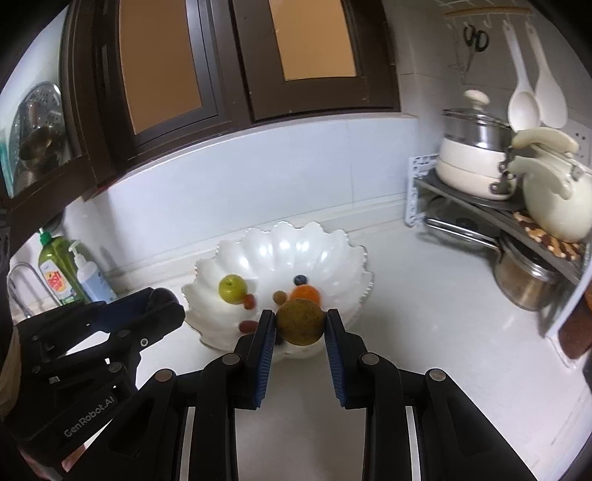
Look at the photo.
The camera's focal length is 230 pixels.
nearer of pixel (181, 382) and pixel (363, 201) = Pixel (181, 382).
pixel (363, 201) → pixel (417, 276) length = 21.3 cm.
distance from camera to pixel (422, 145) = 43.4 cm.
